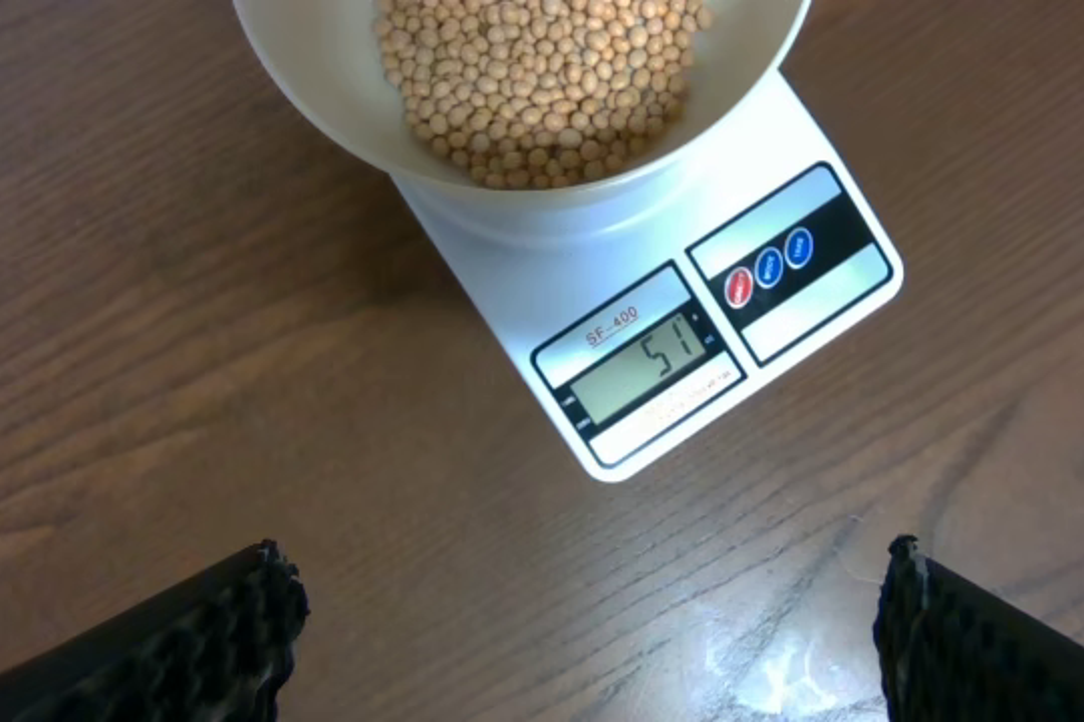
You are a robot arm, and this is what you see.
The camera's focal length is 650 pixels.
Ignore everything else; how wide is the display at (659,353)? No need to be exact. Say it as you would aloud.
Two centimetres

Please, the length of the display at (659,353)? No need to be exact. Say it as you would aloud.
Five centimetres

The scale at (655,313) is how far from the camera? No need to be exact. Say it as you would aloud.
Twenty-five centimetres

